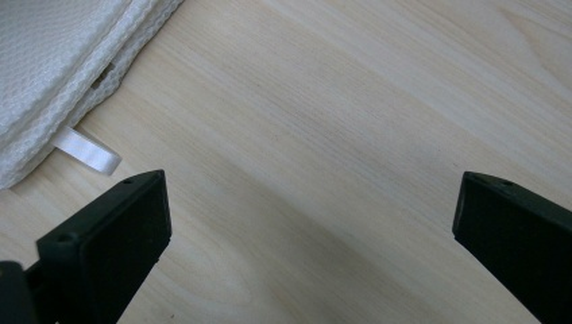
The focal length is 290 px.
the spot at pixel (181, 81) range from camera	0.154 m
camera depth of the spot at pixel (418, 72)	0.153 m
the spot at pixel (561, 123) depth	0.148 m
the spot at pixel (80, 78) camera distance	0.141 m
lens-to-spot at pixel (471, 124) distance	0.148 m
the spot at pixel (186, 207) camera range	0.144 m
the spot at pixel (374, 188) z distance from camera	0.144 m
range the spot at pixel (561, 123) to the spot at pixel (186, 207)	0.193 m
